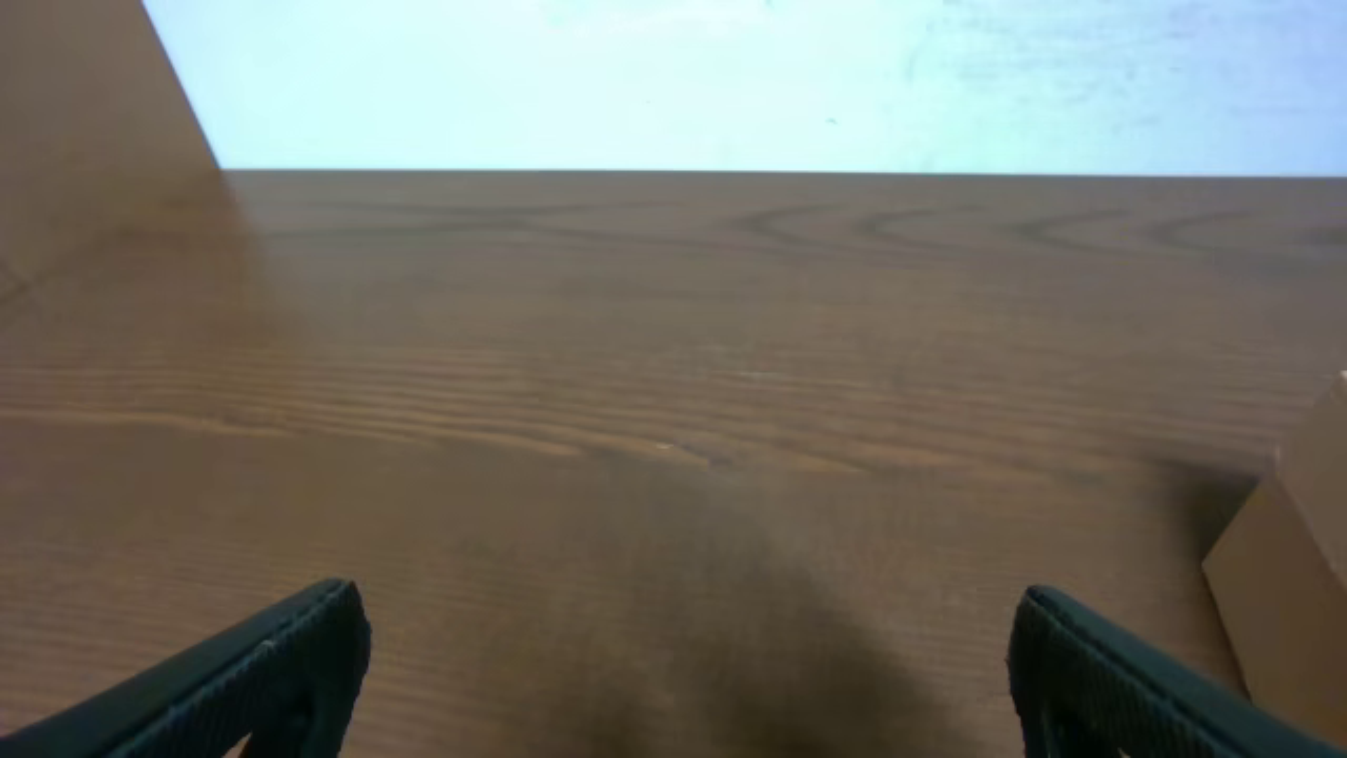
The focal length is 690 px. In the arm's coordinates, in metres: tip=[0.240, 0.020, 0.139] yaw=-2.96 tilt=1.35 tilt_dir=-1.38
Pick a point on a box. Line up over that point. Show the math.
Box: pixel (1274, 565)
Spot straight below the gripper: below the image
Offset right in the image ≈ 0.194 m
Offset up in the image ≈ 0.084 m
Image right, in the arm's axes = (cos(yaw), sin(yaw)) = (cos(-2.96), sin(-2.96)) = (-0.984, -0.181)
Image up, in the arm's axes = (-sin(yaw), cos(yaw)) = (0.181, -0.984)
Move = offset right × image right + offset up × image up = 0.194 × (-0.984, -0.181) + 0.084 × (0.181, -0.984) = (-0.176, -0.118) m
Target = tip + move = (0.240, 0.020) + (-0.176, -0.118) = (0.064, -0.098) m
Length of the move = √((-0.176)² + (-0.118)²) = 0.212 m
Already lined up (within 0.02 m)? 0.212 ≥ 0.02, so no
